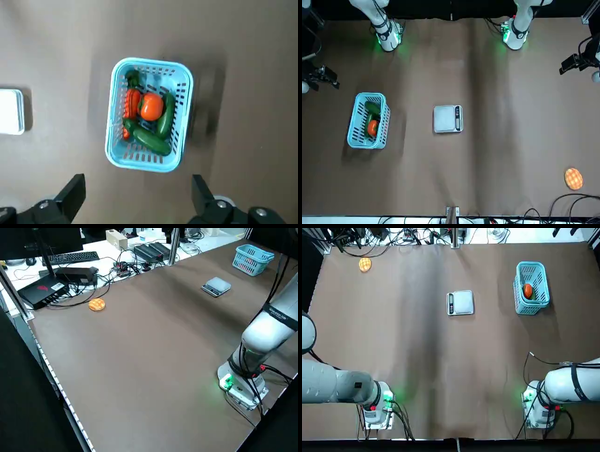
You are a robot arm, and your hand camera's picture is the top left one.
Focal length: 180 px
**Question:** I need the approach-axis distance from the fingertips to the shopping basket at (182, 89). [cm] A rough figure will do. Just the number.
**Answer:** 35

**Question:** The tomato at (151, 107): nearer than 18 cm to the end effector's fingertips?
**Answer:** No

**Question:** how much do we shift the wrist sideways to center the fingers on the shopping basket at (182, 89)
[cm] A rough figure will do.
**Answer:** 10 right

